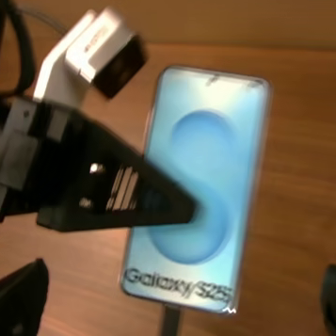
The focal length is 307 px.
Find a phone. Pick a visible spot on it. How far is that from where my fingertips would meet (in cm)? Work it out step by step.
Where the fingertips would meet: pixel (183, 277), depth ≈ 9.5 cm
Phone: pixel (206, 138), depth ≈ 18.2 cm
Forward = object depth - fingertip depth = 18.2 - 9.5 = 8.7 cm
Right of the fingertips ≈ 1.3 cm
Down from the fingertips ≈ -5.1 cm
Total distance = √(forward² + right² + down²) = √(8.7² + 1.3² + (-5.1)²) = 10.2 cm
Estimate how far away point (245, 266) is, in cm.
40.6
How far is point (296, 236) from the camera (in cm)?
40.7
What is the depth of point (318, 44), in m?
0.519
